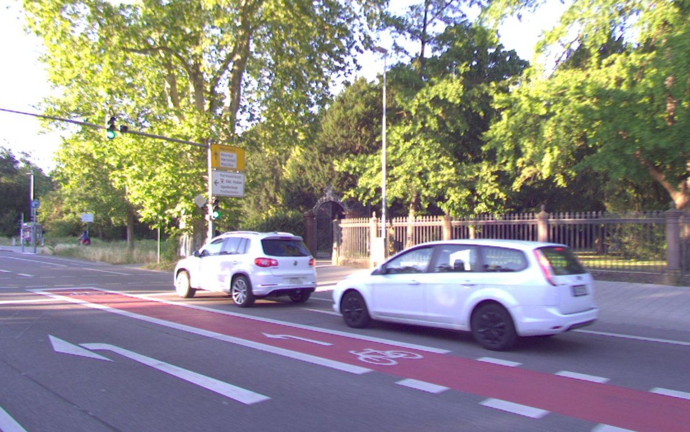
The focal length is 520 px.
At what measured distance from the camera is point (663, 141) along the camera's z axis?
12.5 m

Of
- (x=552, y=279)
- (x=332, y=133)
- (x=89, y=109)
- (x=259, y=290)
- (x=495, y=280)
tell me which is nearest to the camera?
(x=552, y=279)

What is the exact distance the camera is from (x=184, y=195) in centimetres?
2359

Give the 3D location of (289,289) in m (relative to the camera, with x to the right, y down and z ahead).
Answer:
(-1.19, 1.54, 11.32)

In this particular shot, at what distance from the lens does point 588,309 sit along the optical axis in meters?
6.93

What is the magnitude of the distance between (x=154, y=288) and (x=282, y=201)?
1465 inches

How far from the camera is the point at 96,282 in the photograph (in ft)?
60.5

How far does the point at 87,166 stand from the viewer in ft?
95.1

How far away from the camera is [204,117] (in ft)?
79.3

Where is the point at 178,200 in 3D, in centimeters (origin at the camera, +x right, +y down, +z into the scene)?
(-738, -68, 2361)

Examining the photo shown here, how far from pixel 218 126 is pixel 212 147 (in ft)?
6.42

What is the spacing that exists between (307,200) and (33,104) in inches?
814

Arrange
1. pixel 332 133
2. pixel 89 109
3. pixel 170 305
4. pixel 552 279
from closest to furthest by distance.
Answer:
pixel 552 279 → pixel 170 305 → pixel 89 109 → pixel 332 133

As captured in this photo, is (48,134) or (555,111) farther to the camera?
(48,134)

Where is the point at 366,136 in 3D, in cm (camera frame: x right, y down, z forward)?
(187, -652, 4373)

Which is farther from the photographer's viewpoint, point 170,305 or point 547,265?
point 170,305

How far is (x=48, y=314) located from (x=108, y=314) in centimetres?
108

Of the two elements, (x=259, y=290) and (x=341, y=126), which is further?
(x=341, y=126)

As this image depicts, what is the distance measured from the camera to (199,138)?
84.9 ft

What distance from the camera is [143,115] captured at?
115ft

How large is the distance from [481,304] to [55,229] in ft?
282

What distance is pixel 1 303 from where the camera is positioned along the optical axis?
12292mm

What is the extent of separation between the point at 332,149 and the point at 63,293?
38.2m
